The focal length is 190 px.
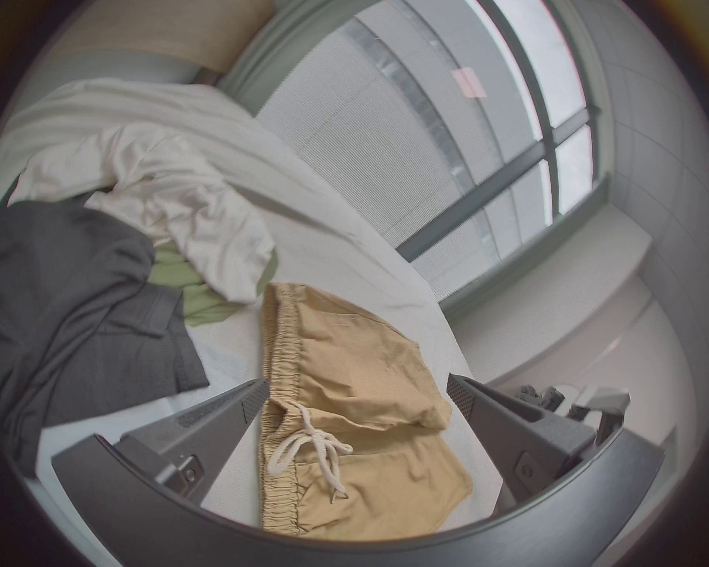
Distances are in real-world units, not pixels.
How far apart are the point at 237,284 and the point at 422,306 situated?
0.849m

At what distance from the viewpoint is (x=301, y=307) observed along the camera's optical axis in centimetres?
23.0

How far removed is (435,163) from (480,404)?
139.2 centimetres

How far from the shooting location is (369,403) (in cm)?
20.2

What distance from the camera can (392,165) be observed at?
41.18 inches

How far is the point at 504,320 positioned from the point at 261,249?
217.6 cm

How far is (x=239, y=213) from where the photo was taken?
0.223 metres

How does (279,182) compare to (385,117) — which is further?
(385,117)

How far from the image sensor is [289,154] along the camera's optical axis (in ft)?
2.188

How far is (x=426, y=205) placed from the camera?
1.274 m

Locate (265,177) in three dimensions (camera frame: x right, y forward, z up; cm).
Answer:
(-21.6, 40.1, 25.7)

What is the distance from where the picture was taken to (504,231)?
1.388 m

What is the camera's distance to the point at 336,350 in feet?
0.744

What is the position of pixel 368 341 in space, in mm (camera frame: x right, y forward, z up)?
(26, 355, -110)

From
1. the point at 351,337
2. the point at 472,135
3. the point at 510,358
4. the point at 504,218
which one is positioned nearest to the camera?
the point at 351,337

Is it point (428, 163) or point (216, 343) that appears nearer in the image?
point (216, 343)

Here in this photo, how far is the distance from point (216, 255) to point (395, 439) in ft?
1.180

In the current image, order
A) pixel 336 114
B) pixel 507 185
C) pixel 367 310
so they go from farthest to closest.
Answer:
pixel 507 185 → pixel 336 114 → pixel 367 310

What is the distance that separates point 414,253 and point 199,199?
138.7cm

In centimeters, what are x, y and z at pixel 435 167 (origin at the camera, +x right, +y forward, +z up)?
(53.4, 108.4, 76.9)

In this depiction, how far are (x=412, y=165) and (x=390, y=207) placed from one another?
314 millimetres

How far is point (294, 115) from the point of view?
765 mm

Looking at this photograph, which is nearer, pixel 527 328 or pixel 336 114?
pixel 336 114
